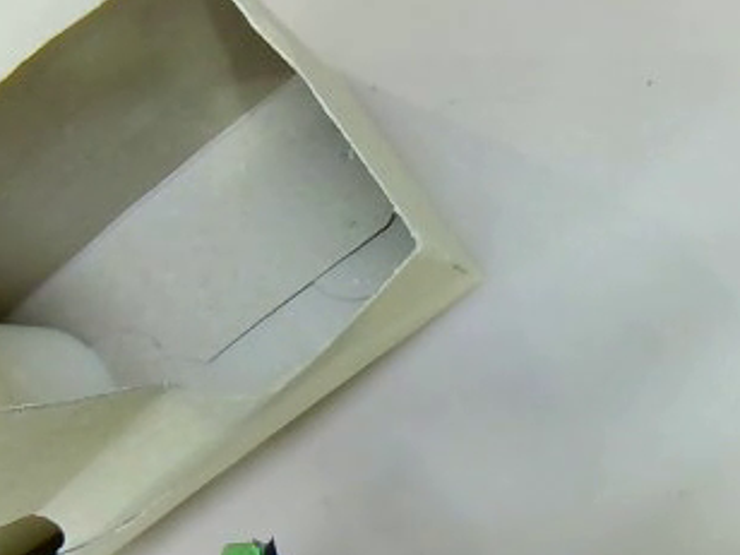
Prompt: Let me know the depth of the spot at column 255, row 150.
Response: roughly 26.3 cm

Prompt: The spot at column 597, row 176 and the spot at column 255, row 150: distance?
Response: roughly 10.2 cm

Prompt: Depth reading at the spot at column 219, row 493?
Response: roughly 25.4 cm

